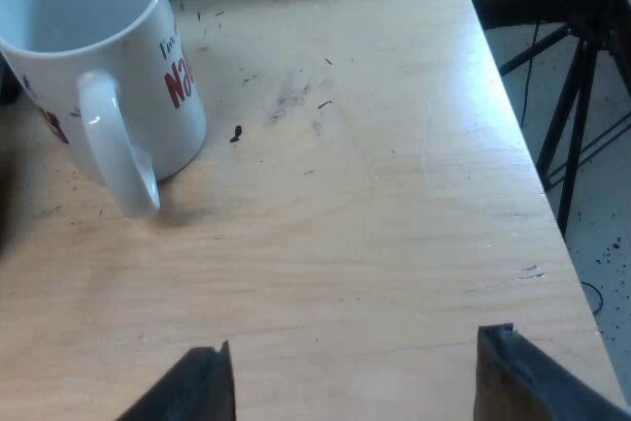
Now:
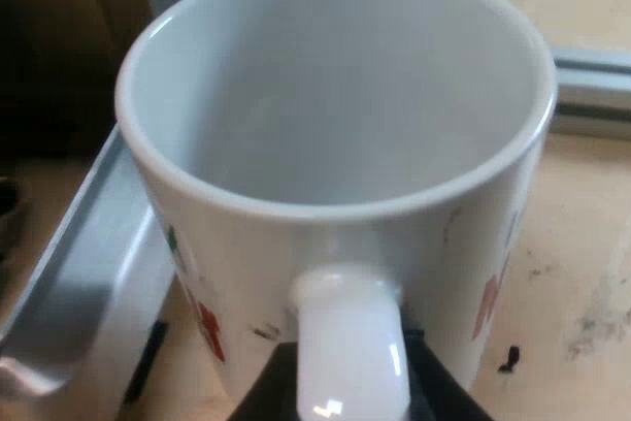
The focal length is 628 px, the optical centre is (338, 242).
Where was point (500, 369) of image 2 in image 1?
[231, 140]
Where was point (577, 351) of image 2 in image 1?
[276, 117]
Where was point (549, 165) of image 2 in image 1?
[248, 10]
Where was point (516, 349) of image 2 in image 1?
[239, 126]
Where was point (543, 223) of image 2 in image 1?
[248, 49]
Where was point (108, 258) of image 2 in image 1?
out of view
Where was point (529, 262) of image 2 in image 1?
[242, 75]
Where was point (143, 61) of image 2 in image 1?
out of view
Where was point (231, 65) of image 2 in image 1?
out of view
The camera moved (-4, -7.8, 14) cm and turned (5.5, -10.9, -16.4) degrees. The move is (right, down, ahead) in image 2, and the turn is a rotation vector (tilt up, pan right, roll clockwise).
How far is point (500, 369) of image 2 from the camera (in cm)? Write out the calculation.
In image 1: (231, 140)
Lens distortion: small
With the camera's turn undone = (231, 140) rotated by (-5.5, 10.9, 16.4) degrees = (374, 193)
Shift in y = 193 - 369 = -176 px
Pixels from centre = 193 - 242 = -49 px
Depth = (focal length * move down - pixels from centre * move ahead) / shift = (628 * (-7.8) - (-49) * 14) / (-176) = (-4898.4 - (-686)) / (-176) = -4212.4 / (-176) = 23.9 cm
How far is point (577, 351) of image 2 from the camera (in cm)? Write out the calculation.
In image 1: (276, 117)
Lens distortion: small
With the camera's turn undone = (276, 117) rotated by (-5.5, 10.9, 16.4) degrees = (423, 182)
Shift in y = 182 - 351 = -169 px
Pixels from centre = 182 - 242 = -60 px
Depth = (focal length * move down - pixels from centre * move ahead) / shift = (628 * (-7.8) - (-60) * 14) / (-169) = (-4898.4 - (-840)) / (-169) = -4058.4 / (-169) = 24.0 cm
